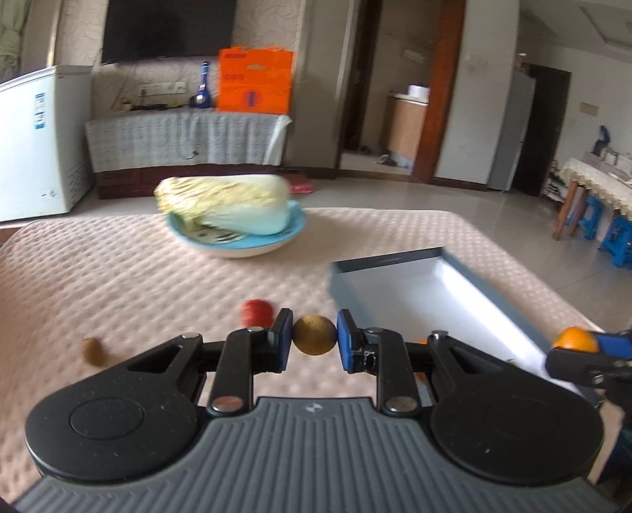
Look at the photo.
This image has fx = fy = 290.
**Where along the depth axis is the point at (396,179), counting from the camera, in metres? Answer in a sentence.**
From the lens, the point at (396,179) is about 2.667 metres away.

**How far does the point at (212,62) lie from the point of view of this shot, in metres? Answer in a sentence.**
The range from the camera to the point at (212,62) is 1.579 metres.

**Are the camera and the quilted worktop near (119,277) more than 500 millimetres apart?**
No.

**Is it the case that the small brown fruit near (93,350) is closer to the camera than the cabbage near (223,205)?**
Yes.

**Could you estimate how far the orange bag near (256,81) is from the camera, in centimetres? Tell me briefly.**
The depth of the orange bag near (256,81) is 141.6 centimetres.

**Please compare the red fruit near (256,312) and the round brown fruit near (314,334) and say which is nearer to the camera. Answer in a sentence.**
Between the red fruit near (256,312) and the round brown fruit near (314,334), the one more in the foreground is the round brown fruit.

